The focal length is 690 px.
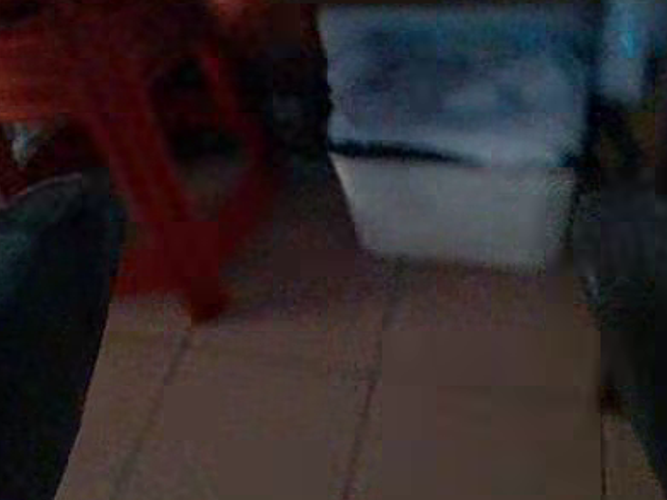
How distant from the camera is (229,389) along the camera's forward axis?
916 millimetres

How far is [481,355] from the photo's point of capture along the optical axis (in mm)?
887

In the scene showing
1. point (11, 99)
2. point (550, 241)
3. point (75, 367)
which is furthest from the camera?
point (550, 241)

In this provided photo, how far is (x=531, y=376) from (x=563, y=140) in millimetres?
289

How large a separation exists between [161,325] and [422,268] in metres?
0.38

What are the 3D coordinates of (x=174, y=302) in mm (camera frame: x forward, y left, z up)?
(1024, 232, -76)

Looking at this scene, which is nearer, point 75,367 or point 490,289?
point 75,367

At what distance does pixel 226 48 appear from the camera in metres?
0.94

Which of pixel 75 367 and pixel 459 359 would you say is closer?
pixel 75 367

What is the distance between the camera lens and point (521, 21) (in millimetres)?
876

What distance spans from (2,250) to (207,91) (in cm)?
96.2

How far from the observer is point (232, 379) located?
924 millimetres

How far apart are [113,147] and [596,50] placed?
23.81 inches

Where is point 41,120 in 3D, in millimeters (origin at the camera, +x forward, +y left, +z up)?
(774, 333, 148)

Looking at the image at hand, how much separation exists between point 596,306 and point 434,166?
2.450 feet

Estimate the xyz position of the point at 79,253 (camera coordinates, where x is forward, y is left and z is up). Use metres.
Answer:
(0.085, 0.031, 0.000)

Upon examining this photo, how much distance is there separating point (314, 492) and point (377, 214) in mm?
356

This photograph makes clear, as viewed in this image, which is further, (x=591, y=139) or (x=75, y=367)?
(x=591, y=139)

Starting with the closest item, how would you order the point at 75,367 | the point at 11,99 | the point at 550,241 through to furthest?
the point at 75,367
the point at 11,99
the point at 550,241

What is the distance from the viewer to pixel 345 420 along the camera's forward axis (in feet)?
2.83

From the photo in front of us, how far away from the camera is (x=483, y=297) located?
93.8cm

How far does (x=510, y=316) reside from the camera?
3.001 ft

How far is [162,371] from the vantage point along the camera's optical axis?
37.47 inches
